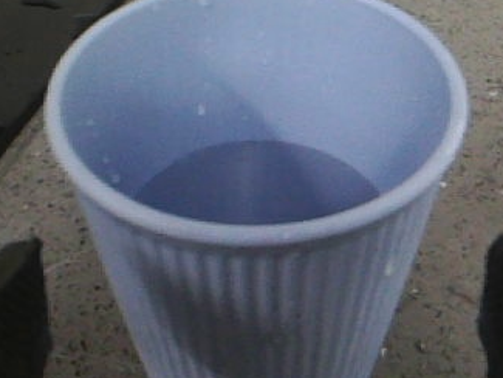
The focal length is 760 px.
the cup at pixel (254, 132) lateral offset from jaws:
left: 0.4 centimetres
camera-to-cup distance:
20.1 centimetres
